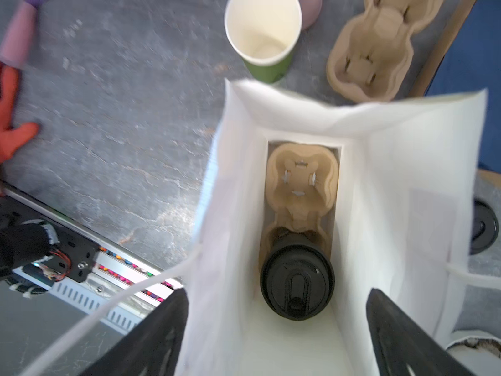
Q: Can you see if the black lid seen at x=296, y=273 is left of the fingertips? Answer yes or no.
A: No
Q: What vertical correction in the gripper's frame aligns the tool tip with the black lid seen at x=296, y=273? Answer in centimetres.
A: Down 10.9cm
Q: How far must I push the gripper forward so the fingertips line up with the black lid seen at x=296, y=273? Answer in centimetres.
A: 10.9cm
